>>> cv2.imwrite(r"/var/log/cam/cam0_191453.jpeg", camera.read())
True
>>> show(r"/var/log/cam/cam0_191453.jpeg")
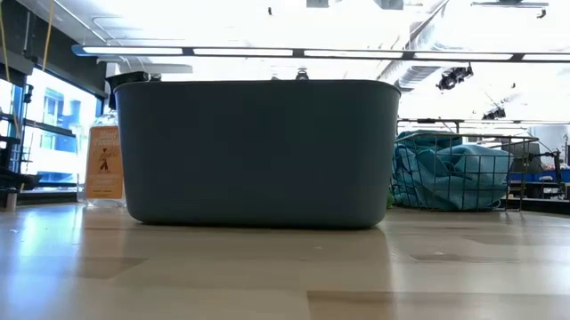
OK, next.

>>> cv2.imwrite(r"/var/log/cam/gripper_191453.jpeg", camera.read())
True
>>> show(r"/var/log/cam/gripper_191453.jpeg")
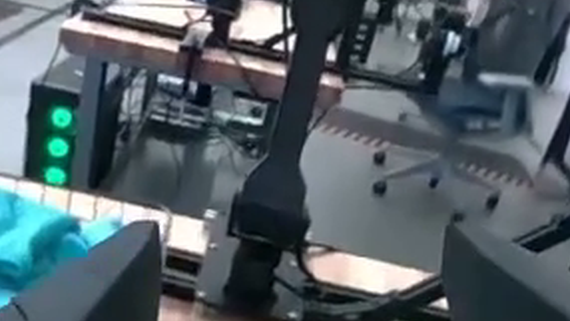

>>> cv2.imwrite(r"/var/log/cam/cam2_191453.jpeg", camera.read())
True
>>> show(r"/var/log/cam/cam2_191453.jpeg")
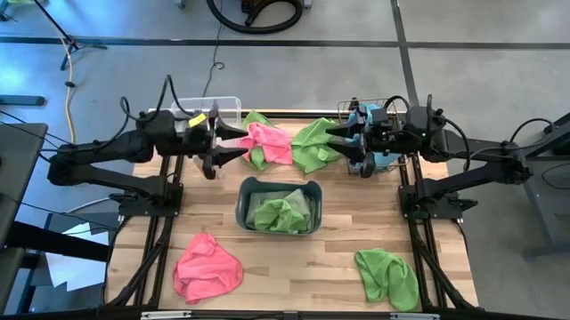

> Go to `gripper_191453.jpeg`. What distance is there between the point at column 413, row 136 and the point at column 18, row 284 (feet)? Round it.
12 ft
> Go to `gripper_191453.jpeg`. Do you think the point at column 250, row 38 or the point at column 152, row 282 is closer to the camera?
the point at column 152, row 282
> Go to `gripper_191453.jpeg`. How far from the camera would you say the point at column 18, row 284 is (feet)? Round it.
2 ft
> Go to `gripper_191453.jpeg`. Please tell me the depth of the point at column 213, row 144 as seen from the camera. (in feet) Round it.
10 ft
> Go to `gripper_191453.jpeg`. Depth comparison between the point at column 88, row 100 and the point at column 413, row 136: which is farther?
the point at column 413, row 136
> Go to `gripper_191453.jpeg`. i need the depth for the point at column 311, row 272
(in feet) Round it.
3 ft
